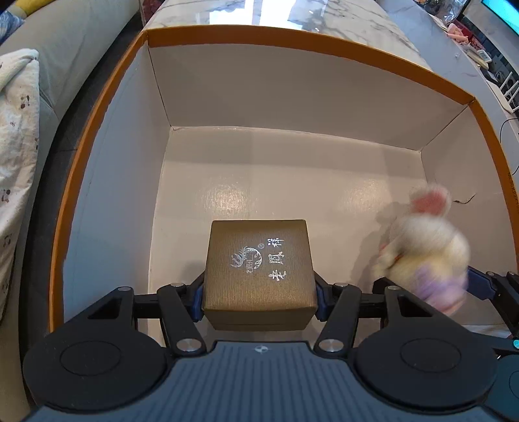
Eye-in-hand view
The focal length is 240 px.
What's the distance from my viewpoint to the crocheted bunny? [inches] Tell me briefly.
Answer:
Around 5.1 inches.
In the real world, how wide is the brown gift box? [inches] Answer in a sentence.
Answer:
I'd say 2.0 inches.
How far away does the brown gift box sit from the point where this was shot? [inches] Tell me briefly.
Answer:
4.2 inches from the camera.
The brown gift box at (259, 272) from the large open carton at (311, 45), distance? [inches] Tell me briefly.
Answer:
Around 5.6 inches.
